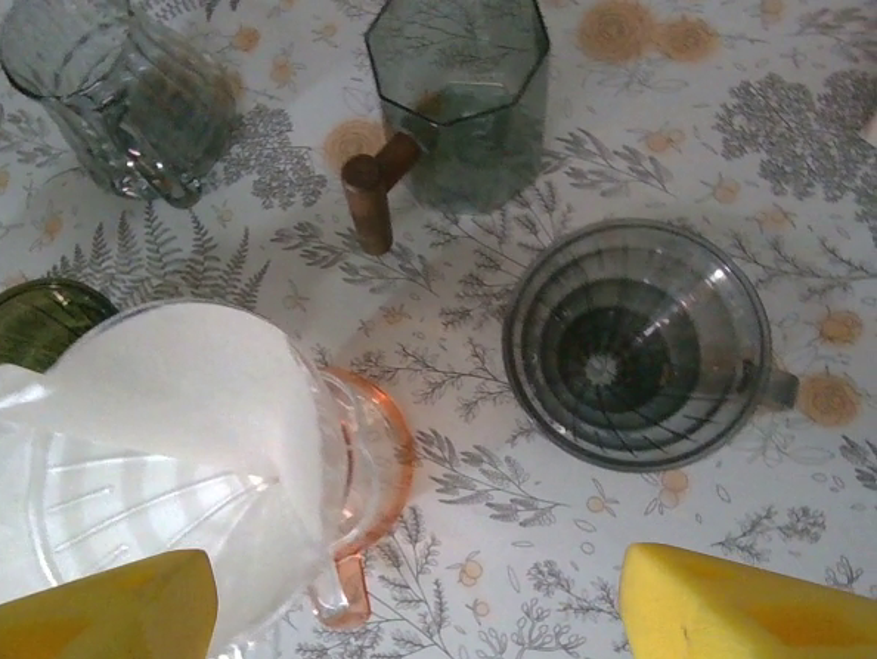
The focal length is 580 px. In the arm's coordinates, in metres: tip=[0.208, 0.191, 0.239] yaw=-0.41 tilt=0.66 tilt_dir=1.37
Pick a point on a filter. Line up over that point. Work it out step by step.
Filter: pixel (142, 429)
Spot straight below the gripper: (481, 504)
Error right in the image: about -0.104 m
Error up in the image: about 0.032 m
Image right, in the arm's axes = (cos(yaw), sin(yaw)) = (cos(-0.41), sin(-0.41)) = (0.917, -0.399)
Image up, in the arm's axes = (-sin(yaw), cos(yaw)) = (0.399, 0.917)
Move = error right * image right + error up * image up = -0.104 * (0.917, -0.399) + 0.032 * (0.399, 0.917) = (-0.083, 0.071) m
New position = tip + move = (0.208, 0.191) + (-0.083, 0.071) = (0.125, 0.262) m
Length of the move = sqrt((-0.083)^2 + 0.071^2) = 0.109 m
Lined up before the move (within 0.02 m)? 0.109 >= 0.02, so no
